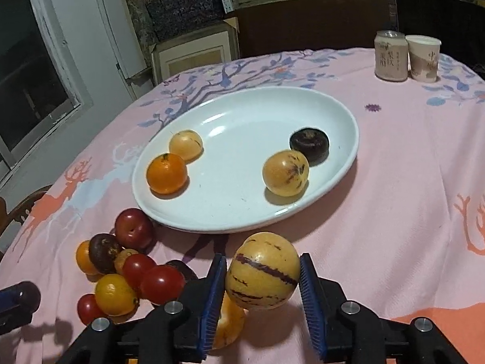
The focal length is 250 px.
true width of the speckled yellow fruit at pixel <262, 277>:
3 cm
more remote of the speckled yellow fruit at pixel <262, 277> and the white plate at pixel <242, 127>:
The white plate
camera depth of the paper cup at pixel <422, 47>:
32 cm
